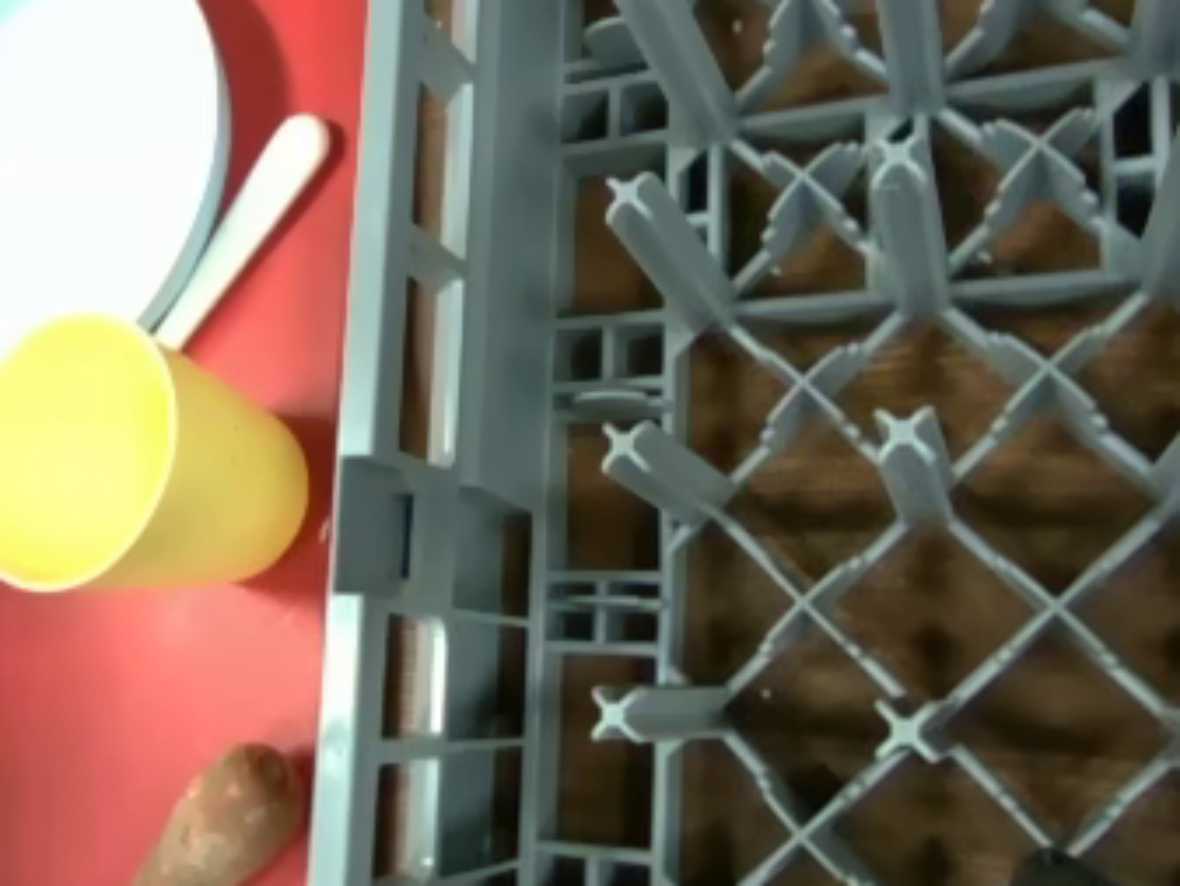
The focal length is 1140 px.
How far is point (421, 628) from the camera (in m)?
0.266
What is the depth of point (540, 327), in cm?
31.7
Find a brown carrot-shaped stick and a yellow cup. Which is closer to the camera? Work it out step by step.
Brown carrot-shaped stick: at (239, 810), depth ~ 32.1 cm
Yellow cup: at (201, 457), depth ~ 29.2 cm
Depths: 29.2 < 32.1
Closer to the camera: yellow cup
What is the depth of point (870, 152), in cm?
29.0
